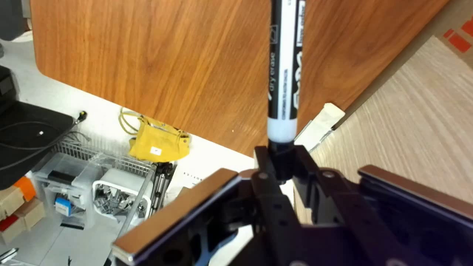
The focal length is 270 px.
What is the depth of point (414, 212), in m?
0.104
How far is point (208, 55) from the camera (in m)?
0.271
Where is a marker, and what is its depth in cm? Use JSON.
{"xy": [278, 94], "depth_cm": 14.3}
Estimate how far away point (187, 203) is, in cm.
10.2
